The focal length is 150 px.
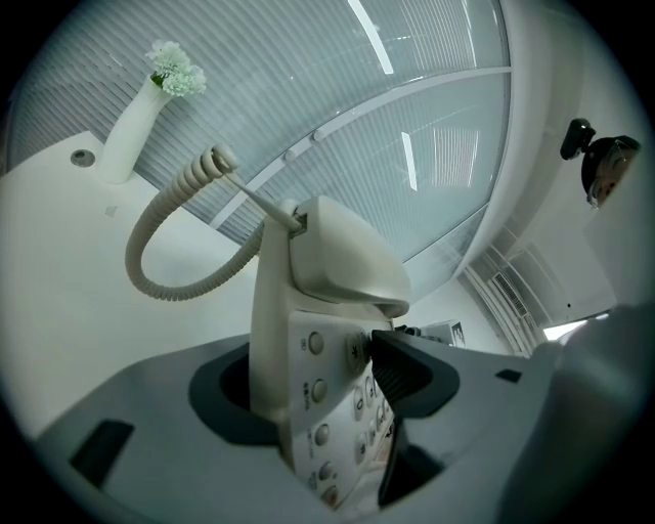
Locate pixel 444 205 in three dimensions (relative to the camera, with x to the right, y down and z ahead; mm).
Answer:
(715, -343, 783)

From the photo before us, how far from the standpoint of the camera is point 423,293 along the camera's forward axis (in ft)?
7.321

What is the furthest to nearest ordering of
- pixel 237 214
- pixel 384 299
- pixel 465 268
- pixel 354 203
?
pixel 465 268, pixel 354 203, pixel 237 214, pixel 384 299

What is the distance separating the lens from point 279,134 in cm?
33.0

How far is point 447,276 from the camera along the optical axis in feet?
7.263

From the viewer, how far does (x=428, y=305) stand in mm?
2503

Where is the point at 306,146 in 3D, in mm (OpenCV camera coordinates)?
(-61, -323, 375)

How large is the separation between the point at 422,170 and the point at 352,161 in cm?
35.3

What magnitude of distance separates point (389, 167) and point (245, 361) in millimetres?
658

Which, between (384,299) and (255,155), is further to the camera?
(255,155)

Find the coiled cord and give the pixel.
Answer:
(137, 247)

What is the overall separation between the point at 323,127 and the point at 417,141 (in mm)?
375

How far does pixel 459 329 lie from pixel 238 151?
61.4 cm

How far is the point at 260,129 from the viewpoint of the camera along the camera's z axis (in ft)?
0.993

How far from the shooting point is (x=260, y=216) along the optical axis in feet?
1.613

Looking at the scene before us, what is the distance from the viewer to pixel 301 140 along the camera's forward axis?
35.8 centimetres

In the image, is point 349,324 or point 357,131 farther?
point 357,131

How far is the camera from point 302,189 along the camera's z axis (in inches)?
18.70
